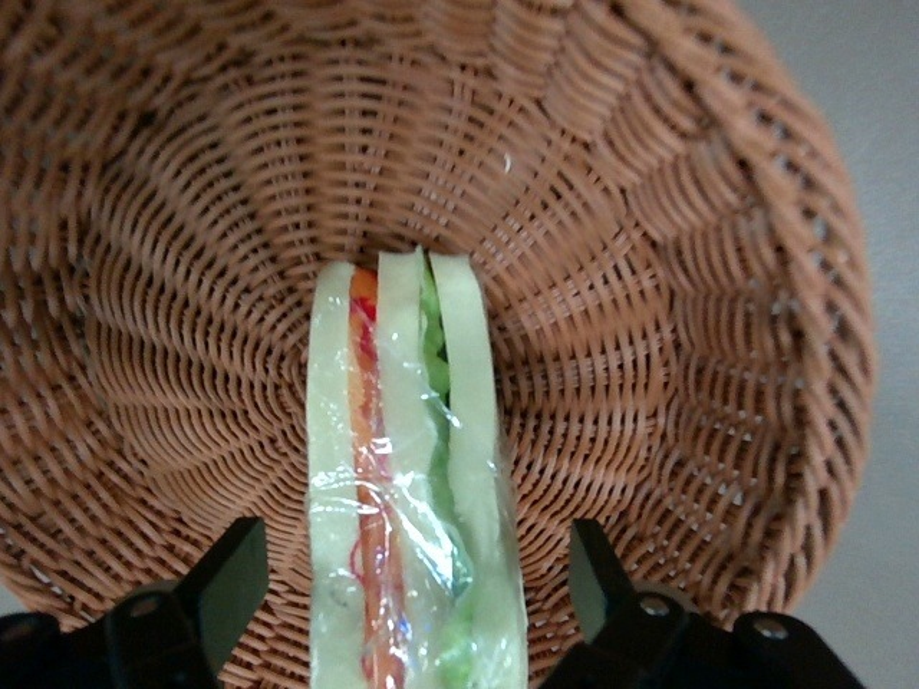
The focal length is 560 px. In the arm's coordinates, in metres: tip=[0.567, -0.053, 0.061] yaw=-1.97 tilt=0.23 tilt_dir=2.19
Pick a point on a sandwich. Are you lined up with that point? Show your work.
Sandwich: at (409, 490)
Where the gripper would land: (422, 530)
Gap right in the image ~ 0.002 m
Gap up in the image ~ 0.028 m
Image right, in the arm's axes = (cos(yaw), sin(yaw)) = (cos(-1.97), sin(-1.97)) = (-0.389, -0.921)
Image up, in the arm's axes = (-sin(yaw), cos(yaw)) = (0.921, -0.389)
Move = gap right * image right + gap up * image up = 0.002 * (-0.389, -0.921) + 0.028 * (0.921, -0.389) = (0.025, -0.013) m
New position = tip + move = (0.567, -0.053) + (0.025, -0.013) = (0.592, -0.066) m
Distance to move = sqrt(0.025**2 + (-0.013)**2) = 0.028 m
Lined up (within 0.02 m)? 0.028 >= 0.02, so no
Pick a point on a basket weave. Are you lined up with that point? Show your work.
Basket weave: at (661, 287)
Where the gripper would land: (422, 530)
Gap right in the image ~ 0.070 m
Gap up in the image ~ 0.064 m
Image right, in the arm's axes = (cos(yaw), sin(yaw)) = (cos(-1.97), sin(-1.97)) = (-0.389, -0.921)
Image up, in the arm's axes = (-sin(yaw), cos(yaw)) = (0.921, -0.389)
Move = gap right * image right + gap up * image up = 0.070 * (-0.389, -0.921) + 0.064 * (0.921, -0.389) = (0.032, -0.089) m
New position = tip + move = (0.567, -0.053) + (0.032, -0.089) = (0.599, -0.142) m
Distance to move = sqrt(0.032**2 + (-0.089)**2) = 0.095 m
Lined up (within 0.02 m)? 0.095 >= 0.02, so no
